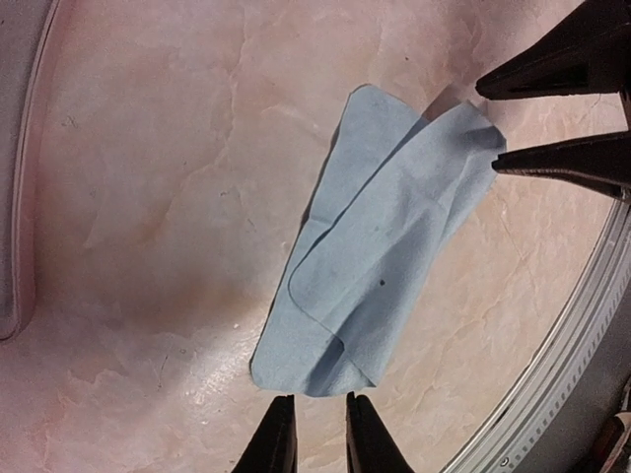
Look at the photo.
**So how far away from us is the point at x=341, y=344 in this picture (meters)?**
0.148 metres

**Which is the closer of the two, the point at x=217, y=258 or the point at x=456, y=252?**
the point at x=217, y=258

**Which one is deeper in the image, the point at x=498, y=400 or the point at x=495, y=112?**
the point at x=498, y=400

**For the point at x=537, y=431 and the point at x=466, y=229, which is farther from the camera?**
the point at x=537, y=431

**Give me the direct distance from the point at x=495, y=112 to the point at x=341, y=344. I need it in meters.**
0.145 metres

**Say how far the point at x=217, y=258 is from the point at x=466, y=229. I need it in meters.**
0.123 metres

